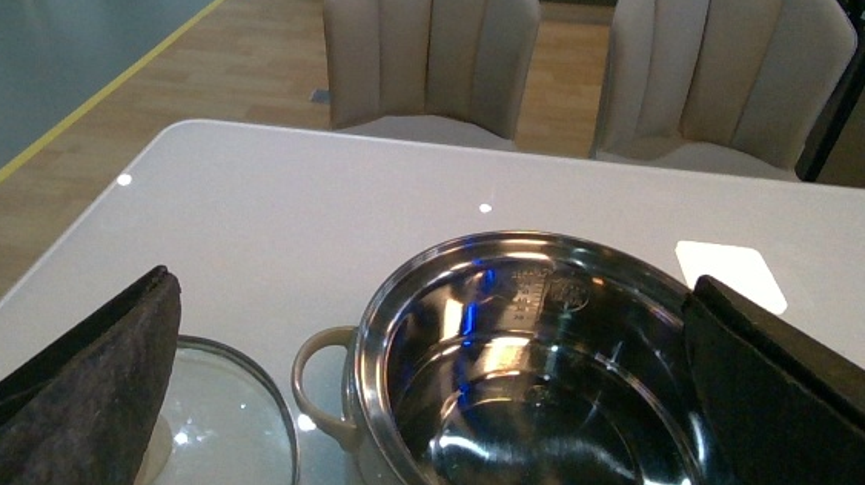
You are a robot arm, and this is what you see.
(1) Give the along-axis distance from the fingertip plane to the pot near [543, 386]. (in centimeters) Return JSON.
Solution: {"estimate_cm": 21.9}
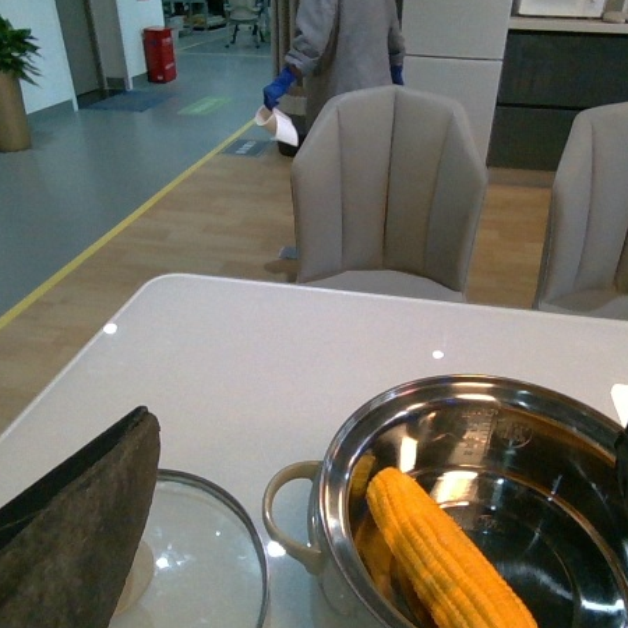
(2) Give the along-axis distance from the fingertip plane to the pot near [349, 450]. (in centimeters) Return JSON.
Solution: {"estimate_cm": 21.1}
